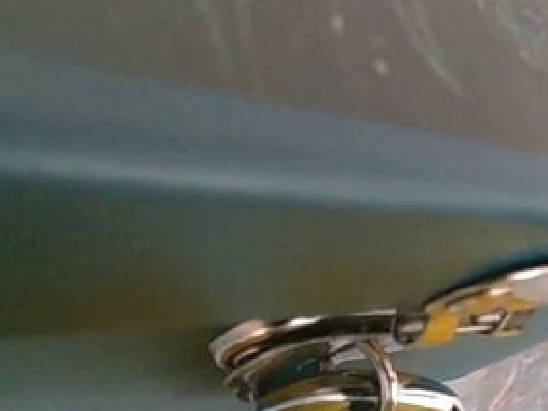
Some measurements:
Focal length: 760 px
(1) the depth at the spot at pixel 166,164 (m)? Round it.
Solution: The spot at pixel 166,164 sits about 0.04 m away.
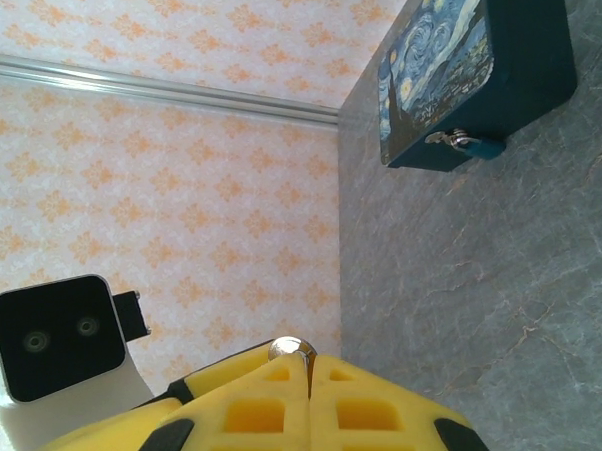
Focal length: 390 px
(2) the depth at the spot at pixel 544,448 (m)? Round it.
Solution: The spot at pixel 544,448 sits about 0.28 m away.
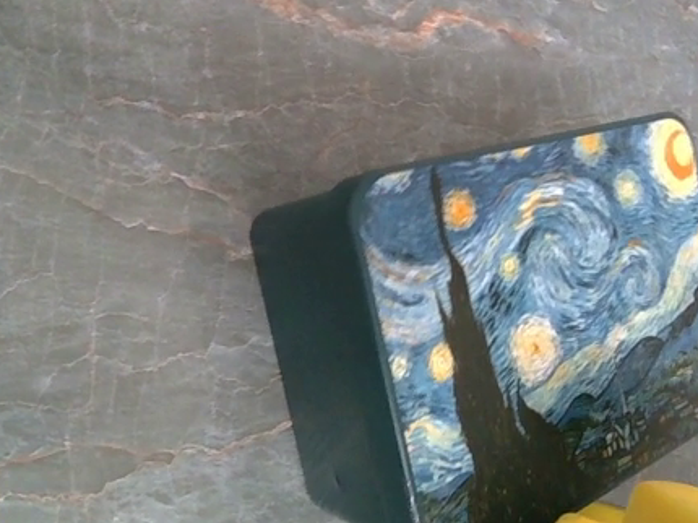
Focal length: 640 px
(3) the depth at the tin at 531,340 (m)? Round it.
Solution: The tin at 531,340 sits about 0.22 m away.
